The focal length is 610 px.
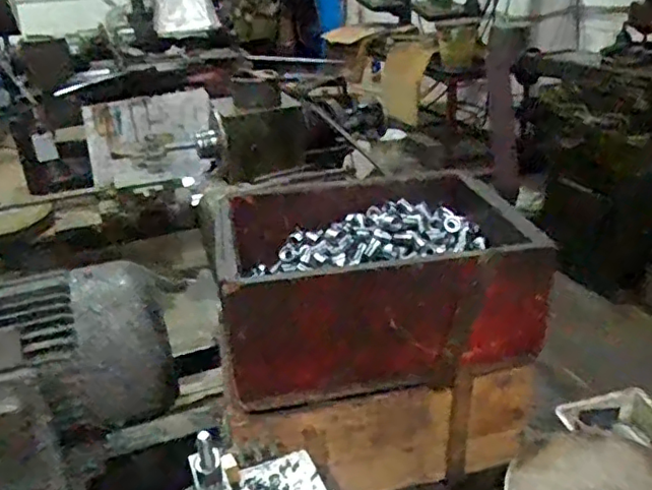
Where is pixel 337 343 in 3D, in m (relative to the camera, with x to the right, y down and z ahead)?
(0.012, 0.102, 0.629)

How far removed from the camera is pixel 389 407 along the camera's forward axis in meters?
0.68

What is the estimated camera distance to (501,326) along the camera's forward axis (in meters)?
0.67

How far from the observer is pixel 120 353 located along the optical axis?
0.64 m

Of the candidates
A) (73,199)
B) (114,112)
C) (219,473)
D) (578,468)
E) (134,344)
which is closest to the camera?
(219,473)

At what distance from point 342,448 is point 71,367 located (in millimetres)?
305

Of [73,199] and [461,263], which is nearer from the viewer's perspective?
[461,263]

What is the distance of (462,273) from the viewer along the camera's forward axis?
618mm

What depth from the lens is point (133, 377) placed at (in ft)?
2.17

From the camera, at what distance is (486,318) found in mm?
657

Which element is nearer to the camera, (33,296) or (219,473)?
(219,473)

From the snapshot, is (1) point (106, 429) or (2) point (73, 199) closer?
(1) point (106, 429)

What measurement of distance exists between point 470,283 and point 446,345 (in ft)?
0.26

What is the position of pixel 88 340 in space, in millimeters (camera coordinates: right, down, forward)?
(-245, 98, 628)

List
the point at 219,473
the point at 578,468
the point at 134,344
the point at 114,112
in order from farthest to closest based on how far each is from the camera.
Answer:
1. the point at 114,112
2. the point at 134,344
3. the point at 578,468
4. the point at 219,473

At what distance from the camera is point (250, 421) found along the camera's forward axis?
64.6 centimetres

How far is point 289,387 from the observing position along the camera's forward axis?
64.2 cm

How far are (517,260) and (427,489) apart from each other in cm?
30.9

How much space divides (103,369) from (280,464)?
0.748 ft

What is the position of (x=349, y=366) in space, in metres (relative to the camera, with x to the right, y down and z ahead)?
(0.025, 0.129, 0.644)

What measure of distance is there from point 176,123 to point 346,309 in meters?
2.44

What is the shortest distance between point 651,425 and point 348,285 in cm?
48.2

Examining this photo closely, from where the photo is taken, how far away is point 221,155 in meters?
1.35
